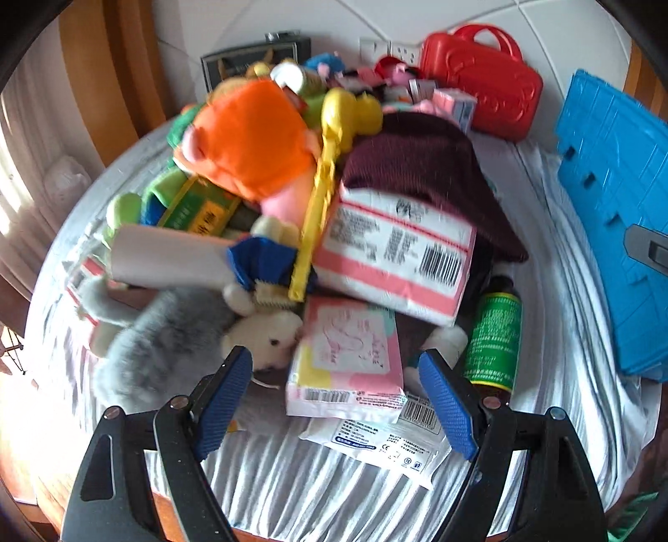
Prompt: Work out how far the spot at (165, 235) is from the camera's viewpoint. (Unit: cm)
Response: 14.6 cm

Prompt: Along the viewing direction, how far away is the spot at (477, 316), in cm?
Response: 19.9 cm

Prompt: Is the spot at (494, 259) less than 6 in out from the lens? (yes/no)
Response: No

